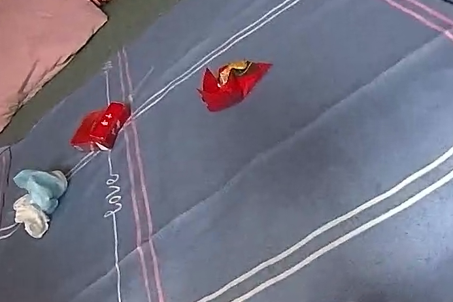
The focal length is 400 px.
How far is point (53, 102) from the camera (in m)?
0.775
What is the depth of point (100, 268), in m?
0.383
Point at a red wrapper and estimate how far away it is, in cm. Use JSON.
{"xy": [233, 85], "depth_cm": 37.3}
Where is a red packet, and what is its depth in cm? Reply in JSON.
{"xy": [99, 125], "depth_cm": 49.4}
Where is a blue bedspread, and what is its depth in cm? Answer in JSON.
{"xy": [331, 150], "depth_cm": 29.3}
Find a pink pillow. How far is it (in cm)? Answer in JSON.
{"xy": [23, 40], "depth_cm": 89.8}
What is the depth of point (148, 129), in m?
0.464
